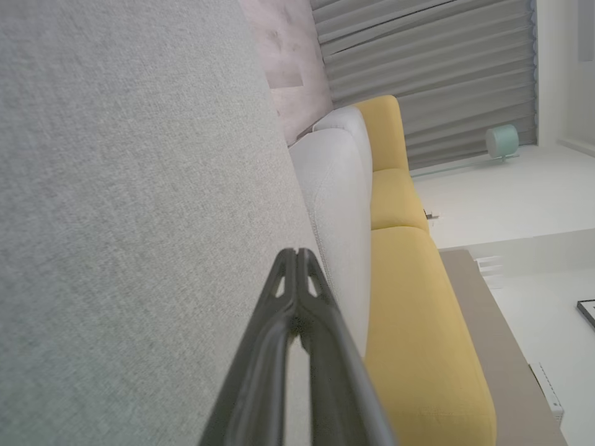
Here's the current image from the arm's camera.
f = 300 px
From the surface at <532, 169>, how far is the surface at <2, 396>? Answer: ~3.49 metres
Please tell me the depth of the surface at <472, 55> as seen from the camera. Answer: The depth is 3.10 metres.
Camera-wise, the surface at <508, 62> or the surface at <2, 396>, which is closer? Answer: Should be the surface at <2, 396>.
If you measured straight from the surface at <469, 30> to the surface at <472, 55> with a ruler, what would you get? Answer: I'd say 0.23 metres.
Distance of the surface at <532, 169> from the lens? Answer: It's roughly 2.72 metres from the lens.
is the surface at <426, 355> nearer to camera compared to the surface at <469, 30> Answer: Yep
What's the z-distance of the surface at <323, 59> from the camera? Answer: Estimated at 3.39 metres.
